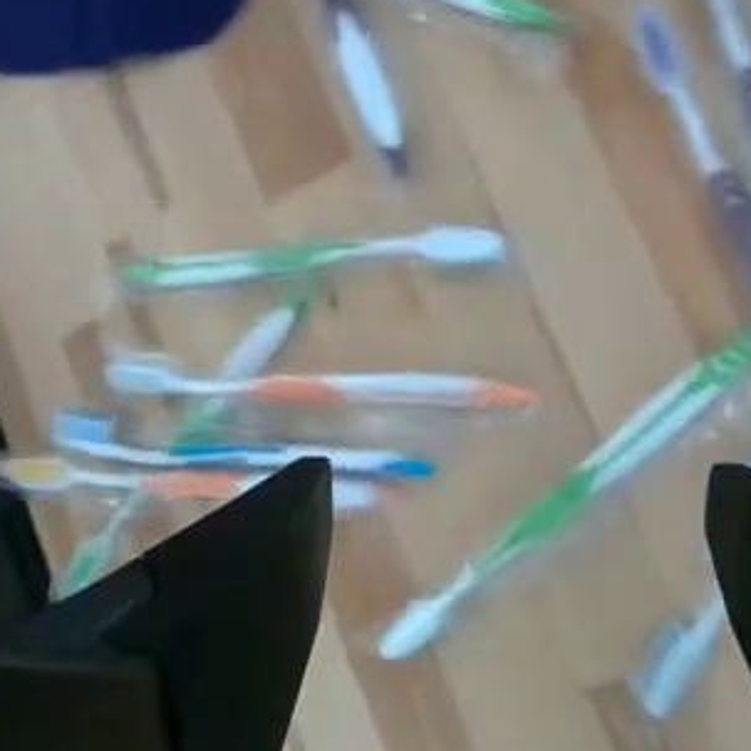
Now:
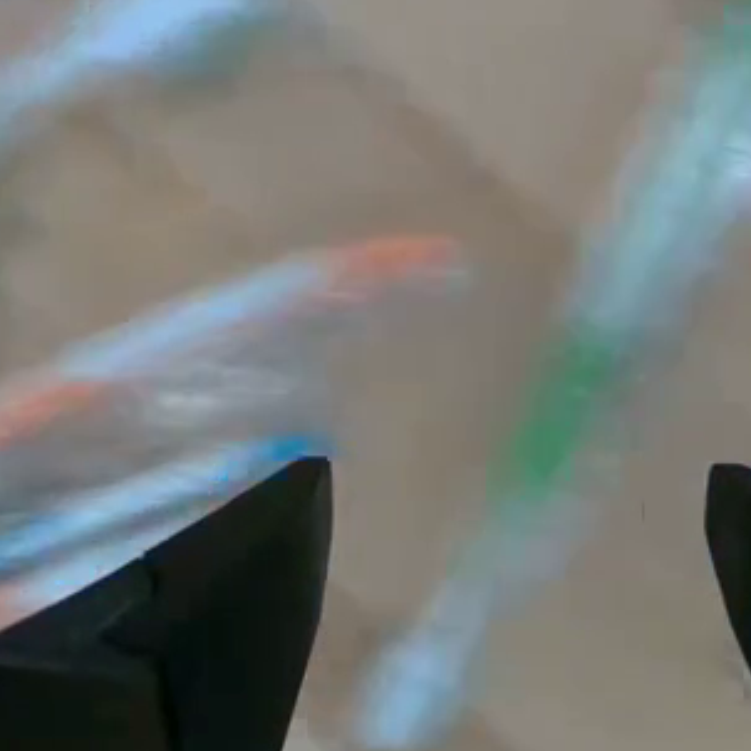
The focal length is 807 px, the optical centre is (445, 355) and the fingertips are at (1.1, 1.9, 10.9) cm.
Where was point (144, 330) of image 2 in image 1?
[369, 377]
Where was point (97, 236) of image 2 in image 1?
[371, 324]
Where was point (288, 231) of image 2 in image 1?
[462, 361]
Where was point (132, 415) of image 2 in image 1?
[343, 415]
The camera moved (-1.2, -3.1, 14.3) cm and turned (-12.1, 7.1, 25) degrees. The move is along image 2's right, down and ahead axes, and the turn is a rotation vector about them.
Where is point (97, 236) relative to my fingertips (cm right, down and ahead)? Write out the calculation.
Same point in image 1: (371, 324)
Lens distortion: small
Corrected for the turn = (371, 324) rotated by (12.1, -7.1, -25) degrees = (224, 211)
Parallax in x = 224 − 97 = 127 px
Pixels from centre = 224 − 445 = -221 px
Depth = (focal length × move right − pixels from centre × move ahead) ÷ parallax = (807 × (-1.2) − (-221) × 14.3) ÷ 127 = (-968.4 − (-3160.3)) ÷ 127 = 2191.9 ÷ 127 = 17.3 cm
Right of the camera = (x − centre x) × depth ÷ focal length = (97 − 445) × 17.3 ÷ 807 = -7.5 cm
Down from the camera = (y − centre y) × depth ÷ focal length = (236 − 355) × 17.3 ÷ 807 = -2.6 cm
From the fingertips = (right, down, depth) − fingertips = (-7.5, -2.6, 17.3) − (1.1, 1.9, 10.9) = (-8.6, -4.5, 6.4) cm
Would closing now pinch that exact spot? no
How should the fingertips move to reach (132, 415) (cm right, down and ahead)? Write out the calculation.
Same point in image 1: (343, 415)
Lens distortion: small
Corrected for the turn = (343, 415) rotated by (12.1, -7.1, -25) degrees = (241, 309)
Parallax in x = 241 − 132 = 109 px
Pixels from centre = 241 − 445 = -204 px
Depth = (focal length × move right − pixels from centre × move ahead) ÷ parallax = (807 × (-1.2) − (-204) × 14.3) ÷ 109 = (-968.4 − (-2917.2)) ÷ 109 = 1948.8 ÷ 109 = 17.9 cm
Right of the camera = (x − centre x) × depth ÷ focal length = (132 − 445) × 17.9 ÷ 807 = -6.9 cm
Down from the camera = (y − centre y) × depth ÷ focal length = (415 − 355) × 17.9 ÷ 807 = 1.3 cm
From the fingertips = (right, down, depth) − fingertips = (-6.9, 1.3, 17.9) − (1.1, 1.9, 10.9) = (-8.0, -0.6, 7.0) cm
Would closing now pinch that exact spot? no
